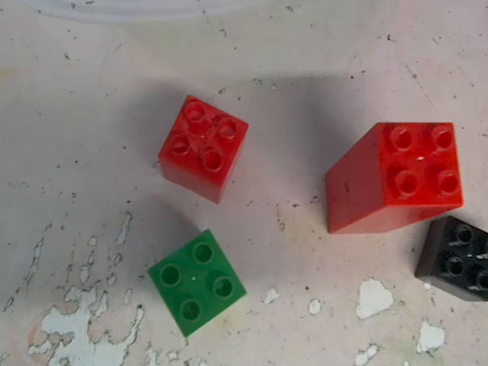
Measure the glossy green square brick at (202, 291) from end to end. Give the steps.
Real size ≈ 3.0 cm
Opposite edges: (175, 251), (218, 313)
Apparent size = √((218 − 175)² + (313 − 251)²) = 75 px
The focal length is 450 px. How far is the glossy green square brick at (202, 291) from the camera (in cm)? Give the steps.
Depth = focal length × real size ÷ apparent size = 450 × 3.0 ÷ 75 = 18.0 cm
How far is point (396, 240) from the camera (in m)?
0.25
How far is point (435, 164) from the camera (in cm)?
17.3
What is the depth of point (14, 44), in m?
0.25
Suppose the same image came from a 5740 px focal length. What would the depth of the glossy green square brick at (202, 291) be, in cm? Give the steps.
Depth = focal length × real size ÷ apparent size = 5740 × 3.0 ÷ 75 = 229.6 cm
